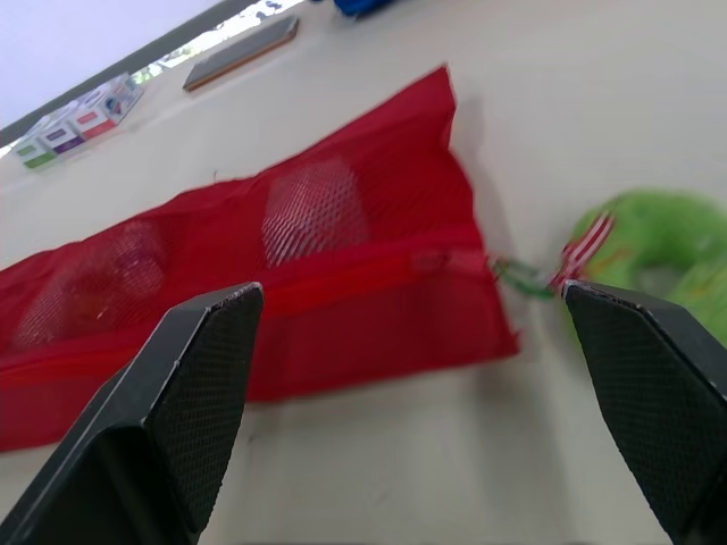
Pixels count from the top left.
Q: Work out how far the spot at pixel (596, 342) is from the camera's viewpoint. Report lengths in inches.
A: Somewhere near 3.5in.
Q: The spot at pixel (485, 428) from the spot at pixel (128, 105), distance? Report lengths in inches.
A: Estimated: 26.2in.
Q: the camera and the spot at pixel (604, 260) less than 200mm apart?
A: Yes
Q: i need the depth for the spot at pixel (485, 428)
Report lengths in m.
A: 0.134m, roughly.
